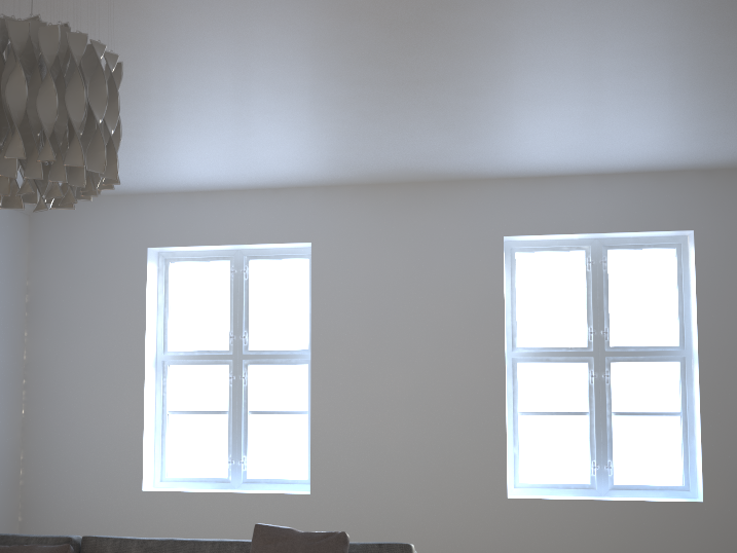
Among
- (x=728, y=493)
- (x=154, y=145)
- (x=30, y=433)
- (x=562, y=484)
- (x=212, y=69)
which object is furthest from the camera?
(x=30, y=433)

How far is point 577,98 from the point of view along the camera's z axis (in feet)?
14.6

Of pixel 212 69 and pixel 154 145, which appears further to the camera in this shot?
pixel 154 145

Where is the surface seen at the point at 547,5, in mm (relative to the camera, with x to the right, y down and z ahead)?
(660, -998, 3411)

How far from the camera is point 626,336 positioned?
610 centimetres

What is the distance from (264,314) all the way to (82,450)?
1.61 metres

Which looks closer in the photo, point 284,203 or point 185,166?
point 185,166

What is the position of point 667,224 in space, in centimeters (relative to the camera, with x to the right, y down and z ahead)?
(192, -33, 590)

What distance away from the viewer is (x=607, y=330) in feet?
20.0

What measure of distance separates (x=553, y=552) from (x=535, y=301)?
1.65 metres

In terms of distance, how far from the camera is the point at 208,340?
21.7 feet

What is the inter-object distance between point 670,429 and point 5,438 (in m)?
4.53

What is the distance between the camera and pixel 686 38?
373cm

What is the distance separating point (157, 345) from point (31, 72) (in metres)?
5.05

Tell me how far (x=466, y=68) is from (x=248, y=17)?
105cm

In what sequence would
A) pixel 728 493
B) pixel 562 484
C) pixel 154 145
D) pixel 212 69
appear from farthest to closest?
1. pixel 562 484
2. pixel 728 493
3. pixel 154 145
4. pixel 212 69

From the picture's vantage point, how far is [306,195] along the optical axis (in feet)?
20.8

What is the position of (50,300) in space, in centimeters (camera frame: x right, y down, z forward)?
(-230, 18, 658)

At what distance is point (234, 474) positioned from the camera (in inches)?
252

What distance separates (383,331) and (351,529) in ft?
4.39

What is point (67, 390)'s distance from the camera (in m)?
6.47

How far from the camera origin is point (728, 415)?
18.6ft
